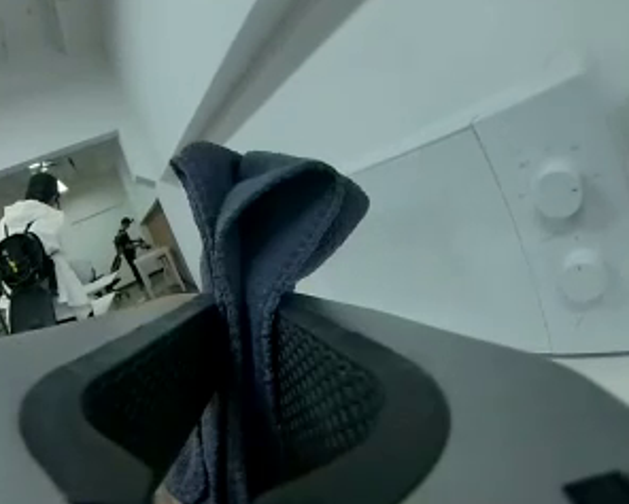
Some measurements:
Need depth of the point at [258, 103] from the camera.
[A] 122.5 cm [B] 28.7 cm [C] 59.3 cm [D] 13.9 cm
[A] 122.5 cm
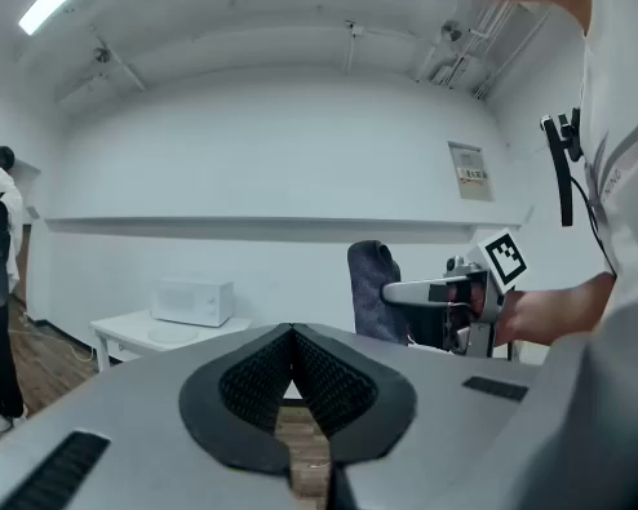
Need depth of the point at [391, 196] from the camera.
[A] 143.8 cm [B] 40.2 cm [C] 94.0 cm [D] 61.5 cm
[A] 143.8 cm
